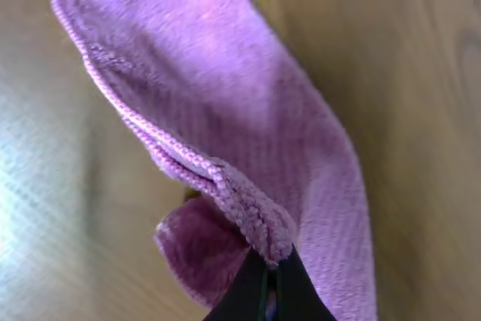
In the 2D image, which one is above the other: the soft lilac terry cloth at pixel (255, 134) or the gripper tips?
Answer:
The soft lilac terry cloth at pixel (255, 134).
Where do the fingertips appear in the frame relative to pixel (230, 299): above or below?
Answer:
Above.
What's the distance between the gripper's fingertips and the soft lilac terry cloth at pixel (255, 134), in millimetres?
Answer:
104 mm.
